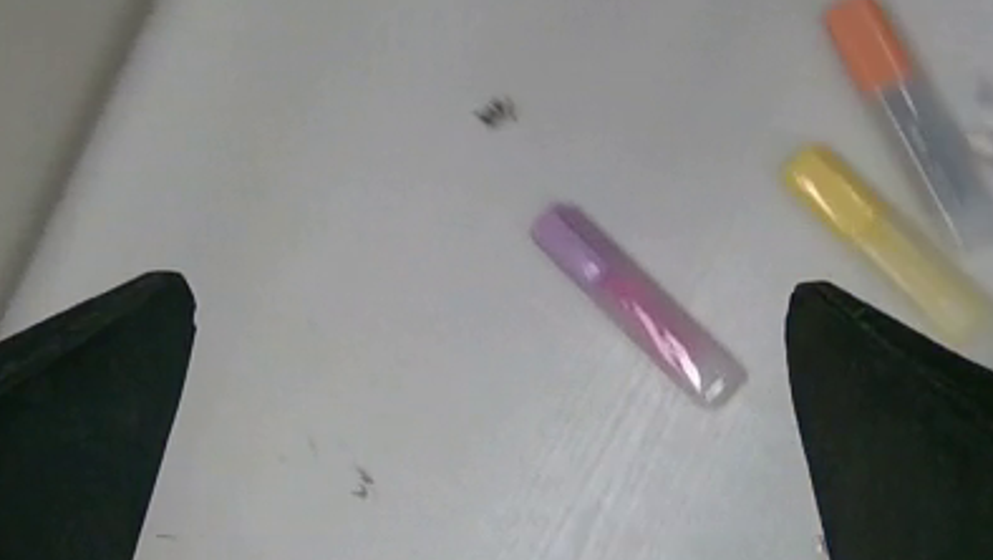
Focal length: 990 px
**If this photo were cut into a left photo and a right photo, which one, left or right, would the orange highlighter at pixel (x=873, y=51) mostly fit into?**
Right.

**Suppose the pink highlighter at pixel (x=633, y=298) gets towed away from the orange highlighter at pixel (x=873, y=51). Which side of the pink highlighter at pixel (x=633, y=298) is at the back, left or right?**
Right.

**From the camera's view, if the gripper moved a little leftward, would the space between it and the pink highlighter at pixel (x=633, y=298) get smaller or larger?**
Larger.

